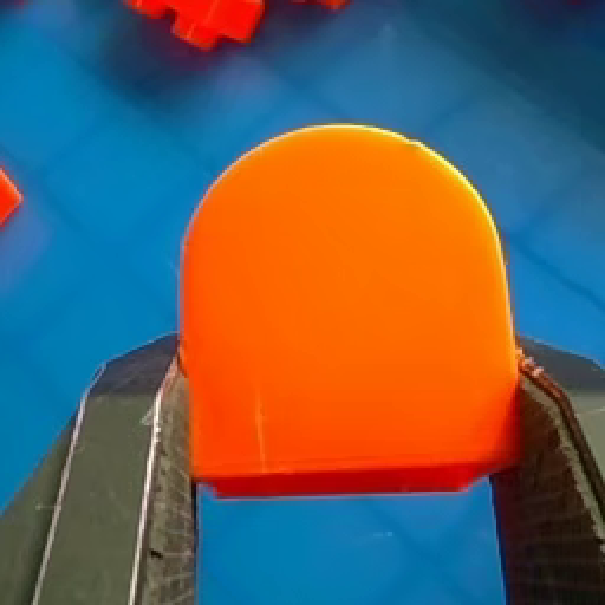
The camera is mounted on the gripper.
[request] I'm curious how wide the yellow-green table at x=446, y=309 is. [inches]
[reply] yellow-green table not visible
[request] What's the actual width across the rounded orange block at x=346, y=298 (inches)?
[reply] 1.2 in
